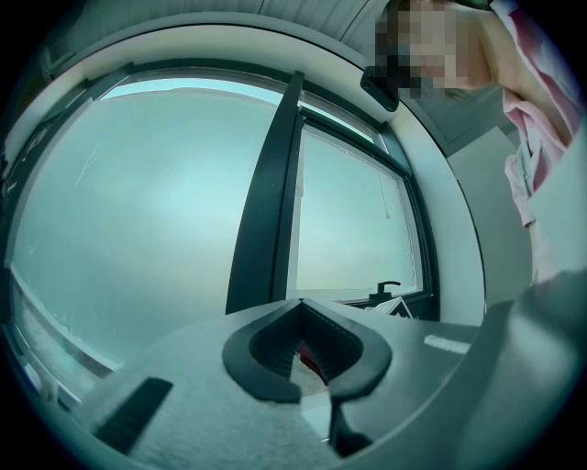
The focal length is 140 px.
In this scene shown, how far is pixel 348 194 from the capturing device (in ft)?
2.010

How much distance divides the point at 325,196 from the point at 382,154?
19.95 inches

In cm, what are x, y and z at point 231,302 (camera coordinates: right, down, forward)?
(-12.2, 13.3, 23.2)

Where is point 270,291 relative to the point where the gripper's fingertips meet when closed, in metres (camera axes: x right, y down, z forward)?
(-0.065, 0.075, 0.174)

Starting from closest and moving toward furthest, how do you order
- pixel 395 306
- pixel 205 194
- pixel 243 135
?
1. pixel 395 306
2. pixel 205 194
3. pixel 243 135

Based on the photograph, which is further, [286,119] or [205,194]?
[286,119]

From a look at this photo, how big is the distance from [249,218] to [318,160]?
497mm

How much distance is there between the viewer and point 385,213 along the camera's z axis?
26.79 inches

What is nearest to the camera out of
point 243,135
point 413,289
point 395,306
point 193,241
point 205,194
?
point 395,306

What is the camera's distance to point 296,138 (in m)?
0.475

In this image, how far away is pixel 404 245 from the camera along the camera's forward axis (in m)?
0.661

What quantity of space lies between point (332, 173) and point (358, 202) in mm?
185

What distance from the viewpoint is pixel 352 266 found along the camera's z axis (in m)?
0.491

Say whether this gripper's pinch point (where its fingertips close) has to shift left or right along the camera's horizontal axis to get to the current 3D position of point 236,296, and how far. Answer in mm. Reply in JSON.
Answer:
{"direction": "left", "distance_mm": 123}

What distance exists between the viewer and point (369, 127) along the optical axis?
101.7 centimetres

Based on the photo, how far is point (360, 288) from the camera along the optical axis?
47.2 cm

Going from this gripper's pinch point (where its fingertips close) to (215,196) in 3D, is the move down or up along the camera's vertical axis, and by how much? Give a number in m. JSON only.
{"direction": "up", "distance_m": 0.152}

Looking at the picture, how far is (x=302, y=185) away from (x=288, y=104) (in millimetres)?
418

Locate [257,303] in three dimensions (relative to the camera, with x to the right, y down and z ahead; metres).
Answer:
(-0.076, 0.139, 0.249)

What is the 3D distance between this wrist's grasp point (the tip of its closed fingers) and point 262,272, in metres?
0.182

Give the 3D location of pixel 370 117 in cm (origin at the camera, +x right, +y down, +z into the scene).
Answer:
(68.5, -106.5, 98.5)

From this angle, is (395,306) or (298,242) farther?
(298,242)

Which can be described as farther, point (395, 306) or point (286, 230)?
point (286, 230)

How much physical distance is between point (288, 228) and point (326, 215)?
0.743ft

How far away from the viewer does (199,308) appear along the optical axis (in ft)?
0.837

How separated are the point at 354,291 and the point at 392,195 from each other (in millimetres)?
685

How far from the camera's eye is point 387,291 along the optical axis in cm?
51.4
